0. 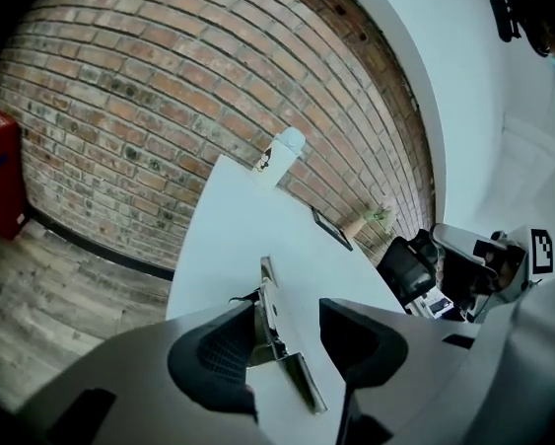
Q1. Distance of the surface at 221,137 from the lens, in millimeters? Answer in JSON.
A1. {"answer_mm": 398}

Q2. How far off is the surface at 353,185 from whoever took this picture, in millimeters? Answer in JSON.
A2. {"answer_mm": 613}

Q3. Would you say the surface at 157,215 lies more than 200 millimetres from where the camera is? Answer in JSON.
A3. {"answer": true}

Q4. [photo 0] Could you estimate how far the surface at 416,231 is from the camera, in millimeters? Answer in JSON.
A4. {"answer_mm": 1071}

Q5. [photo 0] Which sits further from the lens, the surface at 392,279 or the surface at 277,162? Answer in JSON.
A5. {"answer": "surface at 392,279"}

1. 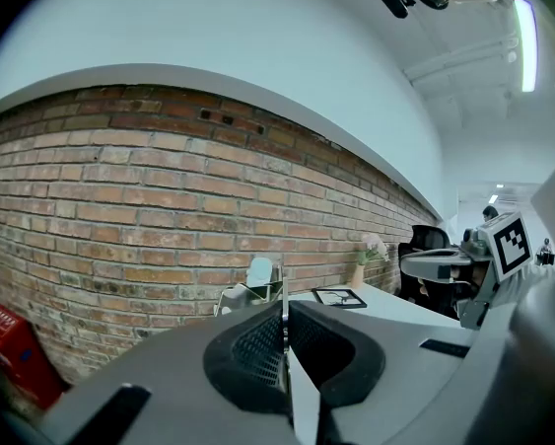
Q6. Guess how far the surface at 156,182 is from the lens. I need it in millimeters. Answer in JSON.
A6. {"answer_mm": 365}

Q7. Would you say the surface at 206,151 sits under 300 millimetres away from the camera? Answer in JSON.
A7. {"answer": false}

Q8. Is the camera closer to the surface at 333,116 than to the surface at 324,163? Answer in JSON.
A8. {"answer": true}

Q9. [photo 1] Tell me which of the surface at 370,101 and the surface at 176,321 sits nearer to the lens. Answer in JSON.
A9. {"answer": "surface at 176,321"}

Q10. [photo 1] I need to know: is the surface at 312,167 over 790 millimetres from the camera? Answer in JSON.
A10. {"answer": false}

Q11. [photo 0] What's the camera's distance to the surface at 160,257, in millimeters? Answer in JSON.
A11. {"answer_mm": 606}

